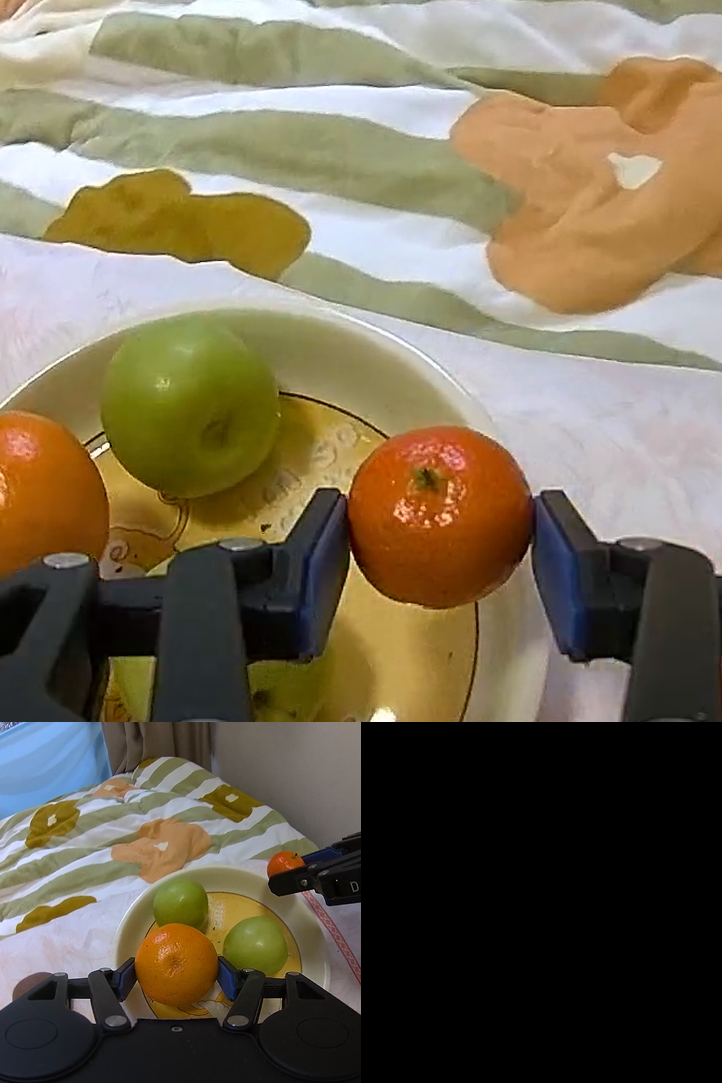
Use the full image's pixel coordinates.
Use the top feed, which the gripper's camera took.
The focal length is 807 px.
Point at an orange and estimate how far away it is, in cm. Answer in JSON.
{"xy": [12, 503], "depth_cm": 17.9}
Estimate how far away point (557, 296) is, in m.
0.51
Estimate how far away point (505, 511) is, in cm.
13.2
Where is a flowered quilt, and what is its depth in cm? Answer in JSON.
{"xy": [532, 90], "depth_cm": 63.8}
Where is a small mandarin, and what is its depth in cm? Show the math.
Pixel: (441, 516)
Endpoints: (441, 426), (441, 609)
Span in the image = 609 - 426 = 183 px
True span: about 3.2 cm
Distance from the camera = focal length * true span / span in the image = 807 * 3.2 / 183 = 14.1 cm
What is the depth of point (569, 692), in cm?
19.3
